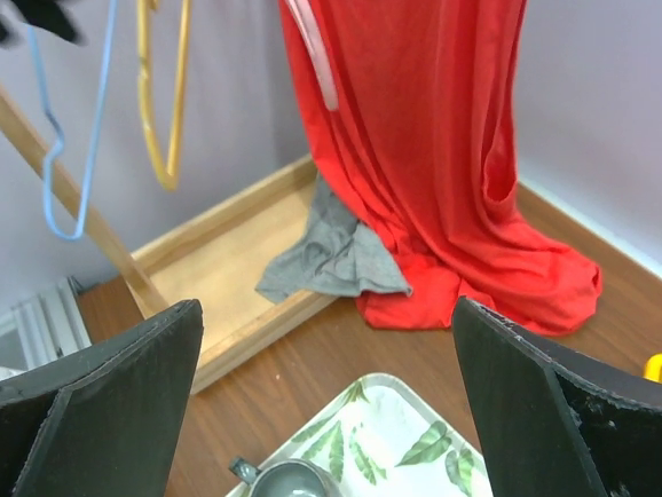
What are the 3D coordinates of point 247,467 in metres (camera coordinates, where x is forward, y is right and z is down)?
(0.450, -0.084, 0.222)

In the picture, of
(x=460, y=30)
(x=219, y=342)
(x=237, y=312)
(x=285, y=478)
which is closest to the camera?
(x=460, y=30)

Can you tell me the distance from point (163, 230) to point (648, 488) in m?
0.791

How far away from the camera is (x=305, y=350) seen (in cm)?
61.0

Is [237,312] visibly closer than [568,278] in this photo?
No

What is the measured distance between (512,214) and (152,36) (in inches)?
20.15

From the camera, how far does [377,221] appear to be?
649mm

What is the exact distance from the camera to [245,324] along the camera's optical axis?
0.584 metres

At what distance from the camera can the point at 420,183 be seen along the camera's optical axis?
0.593 meters

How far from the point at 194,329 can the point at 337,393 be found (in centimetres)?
46.1

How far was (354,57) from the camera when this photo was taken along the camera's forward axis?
547 mm

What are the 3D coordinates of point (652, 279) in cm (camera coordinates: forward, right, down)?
(62.1, 44.8, 4.4)

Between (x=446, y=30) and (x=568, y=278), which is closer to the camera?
(x=446, y=30)

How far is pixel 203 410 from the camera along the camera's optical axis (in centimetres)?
57.4

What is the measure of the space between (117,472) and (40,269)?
723 mm

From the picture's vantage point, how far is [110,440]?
87 millimetres

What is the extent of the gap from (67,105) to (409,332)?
1.754 ft

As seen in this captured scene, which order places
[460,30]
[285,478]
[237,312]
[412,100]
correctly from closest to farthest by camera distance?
[460,30] < [285,478] < [412,100] < [237,312]

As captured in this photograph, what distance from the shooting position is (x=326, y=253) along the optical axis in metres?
0.665

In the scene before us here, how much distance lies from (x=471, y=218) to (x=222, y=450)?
421mm

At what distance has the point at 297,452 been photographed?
1.724 ft

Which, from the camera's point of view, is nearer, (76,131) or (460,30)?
(460,30)

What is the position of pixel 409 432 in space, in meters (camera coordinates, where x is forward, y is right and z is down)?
(0.527, 0.093, 0.217)
